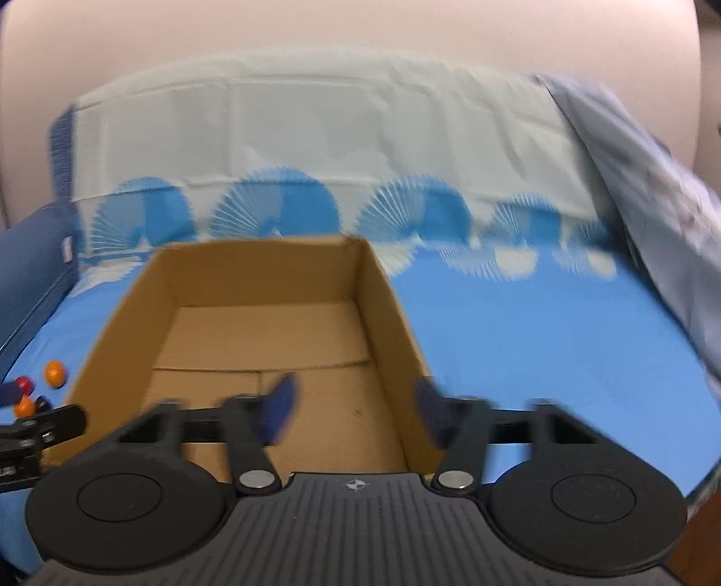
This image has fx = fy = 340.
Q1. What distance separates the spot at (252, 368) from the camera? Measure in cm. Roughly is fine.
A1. Approx. 38 centimeters.

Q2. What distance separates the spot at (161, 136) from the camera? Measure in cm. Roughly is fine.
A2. Approx. 54 centimeters.

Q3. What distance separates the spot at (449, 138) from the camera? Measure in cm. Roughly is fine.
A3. Approx. 65 centimeters.

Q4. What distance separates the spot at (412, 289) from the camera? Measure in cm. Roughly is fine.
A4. Approx. 60 centimeters.

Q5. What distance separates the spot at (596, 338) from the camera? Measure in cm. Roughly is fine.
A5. Approx. 51 centimeters.

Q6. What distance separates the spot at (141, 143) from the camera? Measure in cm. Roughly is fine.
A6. Approx. 54 centimeters.

